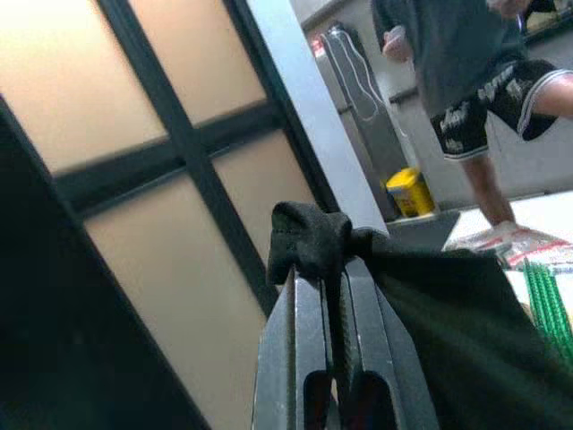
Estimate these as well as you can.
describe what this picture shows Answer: A tilted wrist-camera view of a gripper holding dark fabric, with a person in shorts at the upper right and a dark-framed paneled partition on the left.
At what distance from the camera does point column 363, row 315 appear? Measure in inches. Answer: 3.1 inches
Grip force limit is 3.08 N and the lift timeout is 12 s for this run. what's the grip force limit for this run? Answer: 3.08 N
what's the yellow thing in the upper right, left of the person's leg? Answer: a yellow container
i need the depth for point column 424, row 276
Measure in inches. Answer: 4.2 inches
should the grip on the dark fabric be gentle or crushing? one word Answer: Gentle
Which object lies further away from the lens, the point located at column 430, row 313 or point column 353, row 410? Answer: The point located at column 430, row 313
